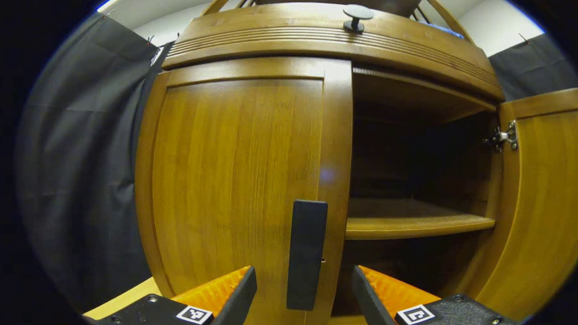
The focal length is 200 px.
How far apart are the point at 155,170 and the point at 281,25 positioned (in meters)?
0.272

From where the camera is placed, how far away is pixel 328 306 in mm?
189

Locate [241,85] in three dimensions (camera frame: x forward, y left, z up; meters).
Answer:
(0.212, 0.057, 0.103)

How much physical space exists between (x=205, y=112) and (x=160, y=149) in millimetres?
83

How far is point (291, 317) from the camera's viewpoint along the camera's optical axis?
0.638 feet

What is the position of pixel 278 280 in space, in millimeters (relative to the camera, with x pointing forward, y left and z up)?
(199, 17, -162)

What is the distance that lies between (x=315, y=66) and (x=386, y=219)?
24.8cm

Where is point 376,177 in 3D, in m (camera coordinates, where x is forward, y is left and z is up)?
(0.520, -0.249, -0.048)

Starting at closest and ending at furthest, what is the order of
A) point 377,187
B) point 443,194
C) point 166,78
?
1. point 166,78
2. point 443,194
3. point 377,187

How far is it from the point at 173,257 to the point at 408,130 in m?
0.660

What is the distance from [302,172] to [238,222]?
96 mm

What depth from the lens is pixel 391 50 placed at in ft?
0.604

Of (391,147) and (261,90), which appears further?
(391,147)

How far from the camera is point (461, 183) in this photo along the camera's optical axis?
0.854 feet

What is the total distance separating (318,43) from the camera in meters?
0.197

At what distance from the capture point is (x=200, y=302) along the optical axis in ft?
0.251

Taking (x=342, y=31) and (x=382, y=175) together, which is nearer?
(x=342, y=31)

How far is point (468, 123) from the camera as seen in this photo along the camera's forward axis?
0.794 feet

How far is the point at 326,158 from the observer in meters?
0.199

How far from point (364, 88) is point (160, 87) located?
301mm

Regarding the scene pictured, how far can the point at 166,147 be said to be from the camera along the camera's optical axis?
0.217 metres

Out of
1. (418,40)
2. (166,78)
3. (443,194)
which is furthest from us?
(443,194)

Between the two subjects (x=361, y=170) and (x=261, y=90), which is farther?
(x=361, y=170)
